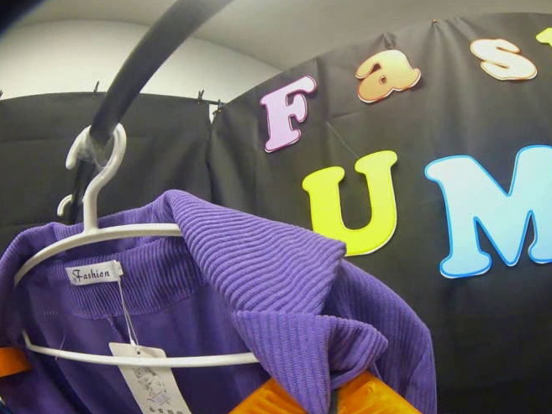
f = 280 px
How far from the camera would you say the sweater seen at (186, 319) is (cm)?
Around 15.8cm

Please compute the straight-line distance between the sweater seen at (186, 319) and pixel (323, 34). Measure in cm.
Around 299.0cm

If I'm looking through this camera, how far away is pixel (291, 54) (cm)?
Around 255.5cm

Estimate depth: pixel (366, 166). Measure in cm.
Around 78.7cm

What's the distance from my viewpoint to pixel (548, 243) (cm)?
Around 37.3cm

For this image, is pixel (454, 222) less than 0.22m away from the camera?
No

